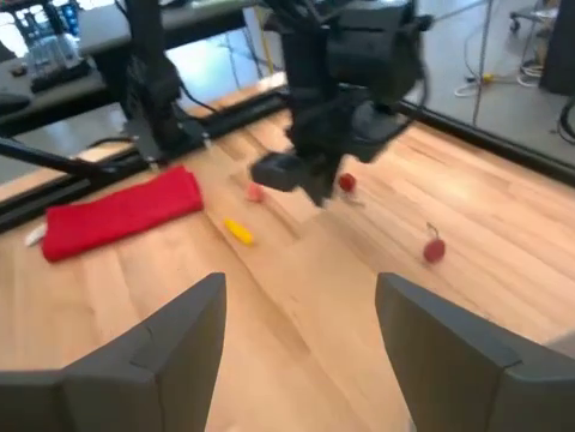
**By what amount is the spot at (28, 221) deeper than the spot at (455, 180)?**
about 8.6 centimetres

**Guess how far the spot at (368, 270) is from the lens.**
about 44.6 centimetres

**what depth is the spot at (7, 143) at**
about 57.5 centimetres

**What distance separates the spot at (355, 333) from the camera?**
about 38.8 centimetres

**Please compute the straight-line distance between the spot at (455, 180) and the spot at (204, 24).**
about 73.0 centimetres

**Of the two, the spot at (204, 24) and the spot at (319, 186), which is closest to the camera?**
the spot at (319, 186)

